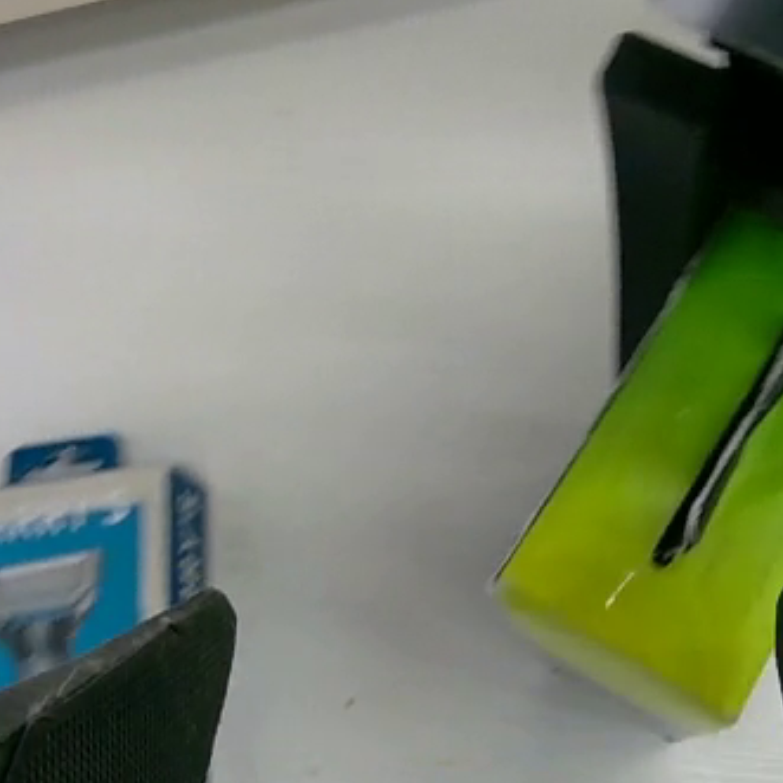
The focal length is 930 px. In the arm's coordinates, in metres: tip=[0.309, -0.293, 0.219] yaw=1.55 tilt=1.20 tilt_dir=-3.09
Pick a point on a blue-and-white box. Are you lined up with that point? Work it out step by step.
Blue-and-white box: at (27, 576)
Where the gripper would land if it went straight down: (533, 647)
Gap right in the picture ~ -0.213 m
Gap up in the picture ~ 0.052 m
Picture right, in the arm's axes = (cos(yaw), sin(yaw)) = (cos(1.55), sin(1.55)) = (0.021, 1.000)
Picture up, in the arm's axes = (-sin(yaw), cos(yaw)) = (-1.000, 0.021)
Move = gap right * picture right + gap up * picture up = -0.213 * (0.021, 1.000) + 0.052 * (-1.000, 0.021) = (-0.056, -0.212) m
New position = tip + move = (0.309, -0.293) + (-0.056, -0.212) = (0.253, -0.505) m
Length of the move = sqrt((-0.056)**2 + (-0.212)**2) = 0.219 m
Lined up (within 0.02 m)? 0.219 >= 0.02, so no
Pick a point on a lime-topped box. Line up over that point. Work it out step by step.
Lime-topped box: at (706, 497)
Where the gripper would land if it went straight down: (533, 647)
Gap right in the picture ~ 0.035 m
Gap up in the picture ~ 0.026 m
Picture right, in the arm's axes = (cos(yaw), sin(yaw)) = (cos(1.55), sin(1.55)) = (0.021, 1.000)
Picture up, in the arm's axes = (-sin(yaw), cos(yaw)) = (-1.000, 0.021)
Move = gap right * picture right + gap up * picture up = 0.035 * (0.021, 1.000) + 0.026 * (-1.000, 0.021) = (-0.025, 0.036) m
New position = tip + move = (0.309, -0.293) + (-0.025, 0.036) = (0.284, -0.257) m
Length of the move = sqrt((-0.025)**2 + 0.036**2) = 0.044 m
Lined up already (within 0.02 m)? 0.044 >= 0.02, so no
